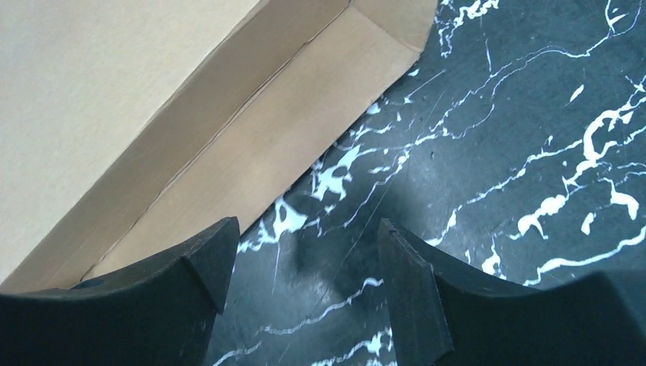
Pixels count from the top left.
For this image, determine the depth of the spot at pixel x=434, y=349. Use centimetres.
8.0 centimetres
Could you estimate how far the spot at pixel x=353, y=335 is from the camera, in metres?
0.193 metres
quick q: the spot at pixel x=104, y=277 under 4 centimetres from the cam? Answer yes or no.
no
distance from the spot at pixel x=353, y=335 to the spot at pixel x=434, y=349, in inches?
4.9 inches
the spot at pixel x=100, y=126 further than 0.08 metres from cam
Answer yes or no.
yes
